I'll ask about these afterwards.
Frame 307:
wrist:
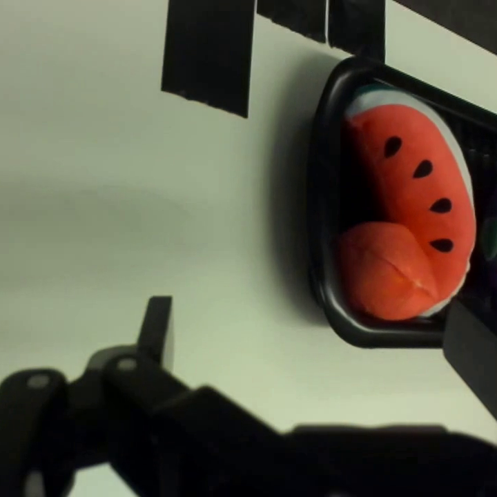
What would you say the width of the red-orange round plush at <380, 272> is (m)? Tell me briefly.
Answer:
Around 0.043 metres, I'd say.
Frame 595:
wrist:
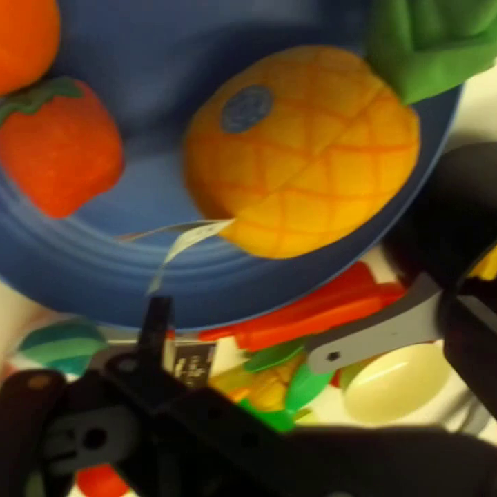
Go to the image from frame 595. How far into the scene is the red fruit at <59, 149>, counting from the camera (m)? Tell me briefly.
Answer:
I'd estimate 0.199 metres.
